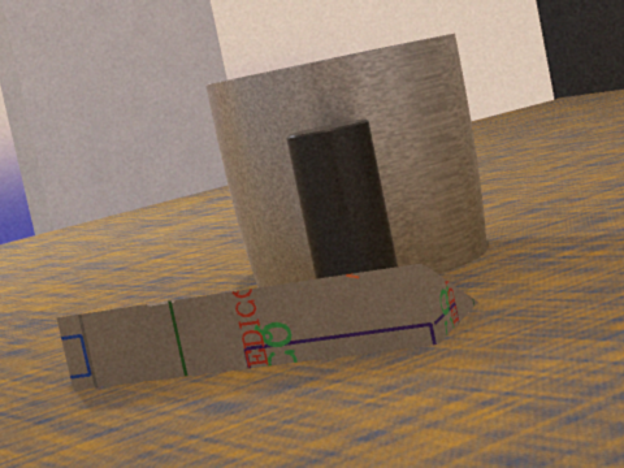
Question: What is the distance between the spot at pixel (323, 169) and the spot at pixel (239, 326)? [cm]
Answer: 8

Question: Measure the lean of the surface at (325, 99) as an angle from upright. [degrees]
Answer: 0

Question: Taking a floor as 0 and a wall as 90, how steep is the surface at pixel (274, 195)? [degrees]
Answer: 88

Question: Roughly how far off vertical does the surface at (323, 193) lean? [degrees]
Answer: 0

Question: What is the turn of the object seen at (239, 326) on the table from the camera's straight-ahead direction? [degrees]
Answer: 69

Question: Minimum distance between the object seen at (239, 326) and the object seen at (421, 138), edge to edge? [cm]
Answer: 5

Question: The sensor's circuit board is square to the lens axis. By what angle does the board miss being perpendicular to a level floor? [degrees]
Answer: 7

